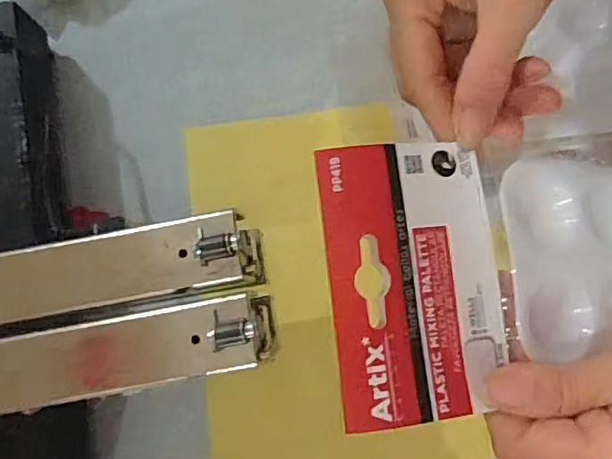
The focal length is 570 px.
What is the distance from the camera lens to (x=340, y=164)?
207mm

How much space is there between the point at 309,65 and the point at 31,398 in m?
0.219

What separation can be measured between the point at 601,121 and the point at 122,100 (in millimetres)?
266

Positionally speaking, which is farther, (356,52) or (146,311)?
(356,52)

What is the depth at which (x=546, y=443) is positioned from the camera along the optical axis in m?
0.190

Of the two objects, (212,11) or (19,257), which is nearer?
(19,257)

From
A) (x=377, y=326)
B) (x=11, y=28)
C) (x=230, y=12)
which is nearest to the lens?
(x=377, y=326)

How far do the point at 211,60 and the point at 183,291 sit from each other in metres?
0.174

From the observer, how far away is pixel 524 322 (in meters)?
0.216

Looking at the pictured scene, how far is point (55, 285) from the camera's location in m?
0.206

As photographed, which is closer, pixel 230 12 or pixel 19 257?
pixel 19 257

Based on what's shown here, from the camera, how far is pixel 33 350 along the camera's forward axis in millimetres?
205

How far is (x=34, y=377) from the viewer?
0.665 feet

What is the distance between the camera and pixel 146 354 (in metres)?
0.199

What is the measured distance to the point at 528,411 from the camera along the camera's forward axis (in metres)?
0.198

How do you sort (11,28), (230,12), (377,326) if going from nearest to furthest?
1. (377,326)
2. (11,28)
3. (230,12)

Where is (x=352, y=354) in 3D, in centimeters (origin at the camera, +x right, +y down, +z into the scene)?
(1.7, 4.2, 19.8)

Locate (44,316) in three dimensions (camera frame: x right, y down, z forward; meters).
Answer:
(-0.092, 0.030, 0.205)

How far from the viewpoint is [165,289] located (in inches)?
7.89

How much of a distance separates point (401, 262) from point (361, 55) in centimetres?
16.1

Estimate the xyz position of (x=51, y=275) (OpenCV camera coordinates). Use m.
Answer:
(-0.091, 0.016, 0.207)

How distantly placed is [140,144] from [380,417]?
8.25 inches

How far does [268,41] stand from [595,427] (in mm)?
253
